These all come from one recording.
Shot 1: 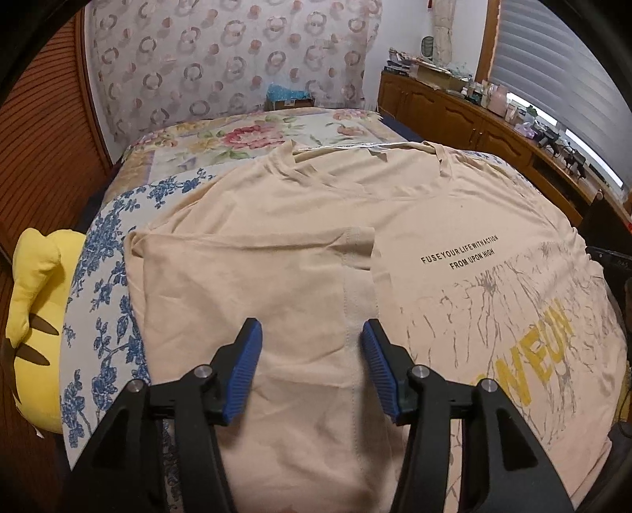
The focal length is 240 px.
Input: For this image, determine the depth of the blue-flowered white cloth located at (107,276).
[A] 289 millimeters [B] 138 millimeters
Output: [B] 138 millimeters
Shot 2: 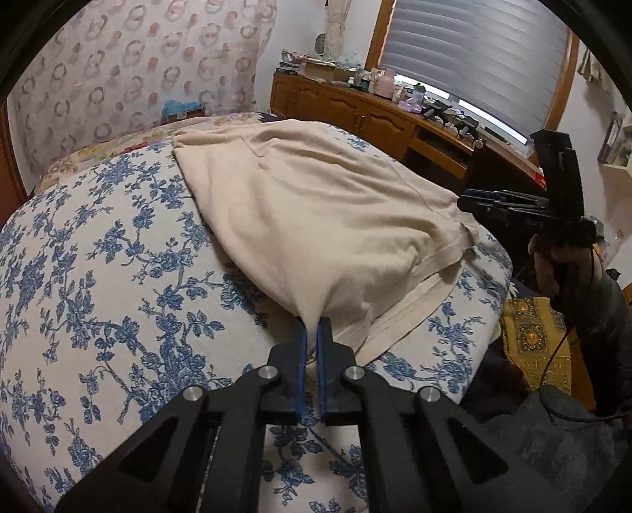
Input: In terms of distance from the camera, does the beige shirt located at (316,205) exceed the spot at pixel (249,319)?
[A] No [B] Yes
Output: [B] Yes
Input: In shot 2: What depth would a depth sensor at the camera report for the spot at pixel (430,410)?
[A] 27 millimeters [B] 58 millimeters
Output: [B] 58 millimeters
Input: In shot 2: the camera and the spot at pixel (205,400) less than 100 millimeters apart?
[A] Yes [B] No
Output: [A] Yes
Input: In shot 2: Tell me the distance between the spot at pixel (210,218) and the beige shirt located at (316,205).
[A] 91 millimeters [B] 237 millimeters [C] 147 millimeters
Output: [A] 91 millimeters
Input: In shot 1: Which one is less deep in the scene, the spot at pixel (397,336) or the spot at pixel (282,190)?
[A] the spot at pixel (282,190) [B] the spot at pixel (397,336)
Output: [B] the spot at pixel (397,336)
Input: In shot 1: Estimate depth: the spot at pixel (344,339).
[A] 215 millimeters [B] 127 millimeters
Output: [B] 127 millimeters
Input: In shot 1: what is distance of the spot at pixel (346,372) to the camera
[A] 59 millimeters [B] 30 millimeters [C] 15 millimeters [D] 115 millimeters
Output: [D] 115 millimeters
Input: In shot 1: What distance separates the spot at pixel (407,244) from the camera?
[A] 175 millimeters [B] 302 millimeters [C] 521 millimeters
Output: [A] 175 millimeters
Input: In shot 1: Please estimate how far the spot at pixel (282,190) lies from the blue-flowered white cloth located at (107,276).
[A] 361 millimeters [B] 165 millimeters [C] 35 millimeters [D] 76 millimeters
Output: [B] 165 millimeters
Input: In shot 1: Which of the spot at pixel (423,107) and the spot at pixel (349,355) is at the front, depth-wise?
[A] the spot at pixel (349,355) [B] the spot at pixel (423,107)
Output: [A] the spot at pixel (349,355)
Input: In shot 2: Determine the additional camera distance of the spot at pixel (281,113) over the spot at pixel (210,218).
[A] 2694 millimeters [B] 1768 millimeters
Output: [B] 1768 millimeters
